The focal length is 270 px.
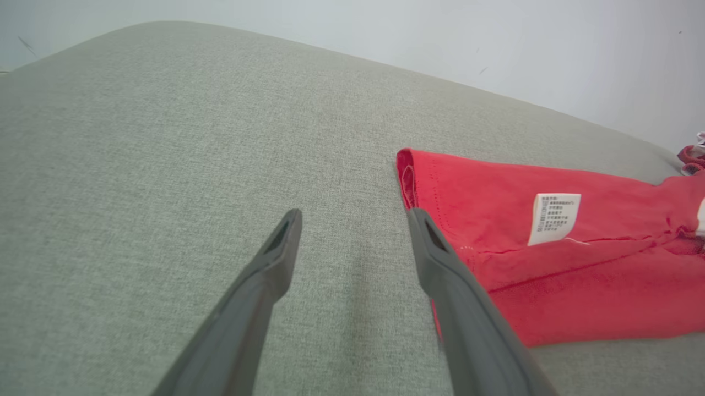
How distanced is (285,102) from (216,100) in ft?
0.181

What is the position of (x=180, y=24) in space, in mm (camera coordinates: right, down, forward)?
(-230, -230, 358)

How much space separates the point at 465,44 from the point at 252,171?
21.88 inches

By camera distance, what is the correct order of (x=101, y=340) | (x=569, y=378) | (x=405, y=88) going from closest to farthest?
(x=101, y=340), (x=569, y=378), (x=405, y=88)

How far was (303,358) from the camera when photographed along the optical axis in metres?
0.121

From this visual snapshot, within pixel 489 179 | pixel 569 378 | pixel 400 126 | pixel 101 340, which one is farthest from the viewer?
pixel 400 126

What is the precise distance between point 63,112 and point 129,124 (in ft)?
0.168

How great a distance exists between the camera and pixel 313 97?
0.249 meters

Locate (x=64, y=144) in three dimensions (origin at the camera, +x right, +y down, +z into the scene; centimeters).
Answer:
(-17.8, -2.9, 16.0)

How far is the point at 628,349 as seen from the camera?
15.5 cm

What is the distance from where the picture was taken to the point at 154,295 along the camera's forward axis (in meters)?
0.123

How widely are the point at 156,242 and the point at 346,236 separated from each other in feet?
0.329

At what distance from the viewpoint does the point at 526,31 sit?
519 millimetres

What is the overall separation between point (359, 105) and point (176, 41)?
8.91 inches

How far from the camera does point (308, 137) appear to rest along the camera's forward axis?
0.678 feet

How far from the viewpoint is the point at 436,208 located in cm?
17.4

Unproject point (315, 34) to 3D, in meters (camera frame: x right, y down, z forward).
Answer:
(-0.067, -0.315, 0.535)

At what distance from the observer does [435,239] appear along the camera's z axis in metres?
0.088

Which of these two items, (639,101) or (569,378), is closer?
(569,378)

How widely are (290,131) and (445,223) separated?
130 millimetres

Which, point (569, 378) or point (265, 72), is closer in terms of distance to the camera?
point (569, 378)

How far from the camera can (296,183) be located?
17.5 cm
